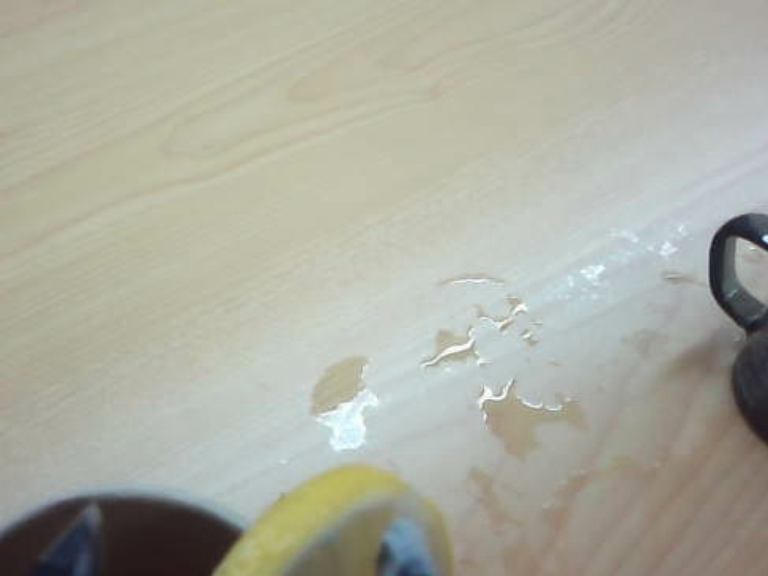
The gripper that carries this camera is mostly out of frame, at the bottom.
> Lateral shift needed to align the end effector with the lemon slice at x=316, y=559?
right by 1.1 centimetres
